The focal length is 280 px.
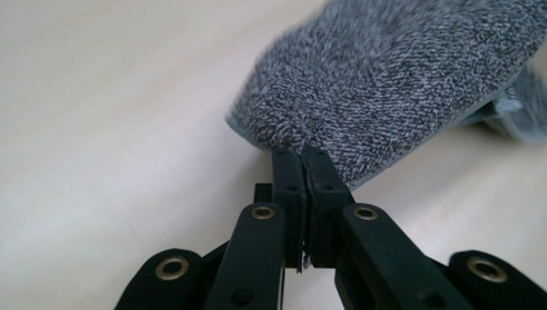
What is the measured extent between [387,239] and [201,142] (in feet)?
0.423

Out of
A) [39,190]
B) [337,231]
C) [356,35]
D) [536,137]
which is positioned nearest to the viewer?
[337,231]

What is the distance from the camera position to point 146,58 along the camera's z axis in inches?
7.45

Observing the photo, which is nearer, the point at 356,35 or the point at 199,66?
the point at 356,35

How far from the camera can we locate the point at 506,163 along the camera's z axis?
0.182m

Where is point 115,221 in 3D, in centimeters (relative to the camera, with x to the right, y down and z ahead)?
(-8.2, 3.4, 14.5)

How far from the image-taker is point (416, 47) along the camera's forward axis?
0.360 feet

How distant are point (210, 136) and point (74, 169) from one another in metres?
0.077

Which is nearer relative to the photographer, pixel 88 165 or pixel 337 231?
pixel 337 231

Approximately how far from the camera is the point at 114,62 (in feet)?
0.608

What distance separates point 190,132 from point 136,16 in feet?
0.351

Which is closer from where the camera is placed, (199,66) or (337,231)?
(337,231)

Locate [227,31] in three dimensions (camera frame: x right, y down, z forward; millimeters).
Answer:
(-34, -91, 206)

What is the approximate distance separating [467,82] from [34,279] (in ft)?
0.687

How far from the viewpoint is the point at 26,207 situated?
0.471 feet

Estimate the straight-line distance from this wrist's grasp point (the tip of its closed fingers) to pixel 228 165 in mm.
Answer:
61

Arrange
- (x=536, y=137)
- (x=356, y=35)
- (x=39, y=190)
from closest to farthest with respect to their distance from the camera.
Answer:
(x=356, y=35) < (x=39, y=190) < (x=536, y=137)

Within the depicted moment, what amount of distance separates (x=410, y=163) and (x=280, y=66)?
117mm

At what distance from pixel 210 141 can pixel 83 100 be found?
0.276 ft

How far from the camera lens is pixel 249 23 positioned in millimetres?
212

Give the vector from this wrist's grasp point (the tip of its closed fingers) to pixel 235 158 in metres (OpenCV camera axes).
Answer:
(-0.032, -0.006, 0.052)

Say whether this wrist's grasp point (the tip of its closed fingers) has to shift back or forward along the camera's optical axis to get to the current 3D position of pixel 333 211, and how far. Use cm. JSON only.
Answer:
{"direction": "back", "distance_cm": 3.7}

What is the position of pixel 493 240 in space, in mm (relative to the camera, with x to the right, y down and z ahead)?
(127, 49, 160)

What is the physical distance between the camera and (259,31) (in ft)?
0.687

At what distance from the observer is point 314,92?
10.0 centimetres

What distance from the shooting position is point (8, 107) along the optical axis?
0.541 ft

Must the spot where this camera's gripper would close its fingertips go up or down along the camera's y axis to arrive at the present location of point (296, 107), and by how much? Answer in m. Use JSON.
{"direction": "up", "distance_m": 0.024}
